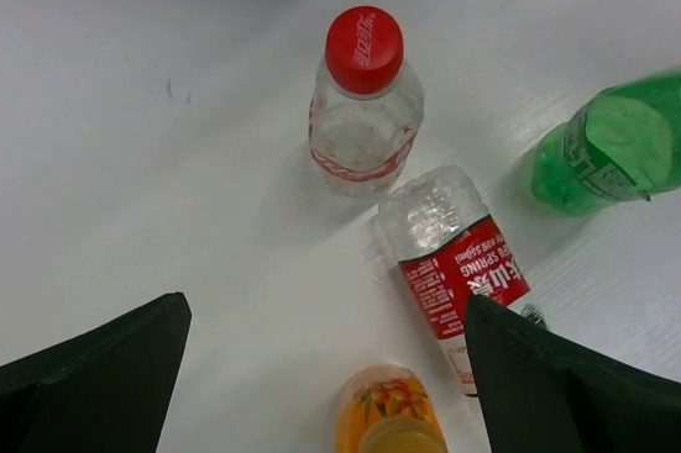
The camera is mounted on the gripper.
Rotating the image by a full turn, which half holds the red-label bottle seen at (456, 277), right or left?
Right

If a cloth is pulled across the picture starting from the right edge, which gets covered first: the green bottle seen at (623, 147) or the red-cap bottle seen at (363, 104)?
The green bottle

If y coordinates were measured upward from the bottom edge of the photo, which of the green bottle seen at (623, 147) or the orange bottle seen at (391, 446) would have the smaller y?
The orange bottle

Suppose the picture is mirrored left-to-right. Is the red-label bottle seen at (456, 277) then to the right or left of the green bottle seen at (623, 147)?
Right

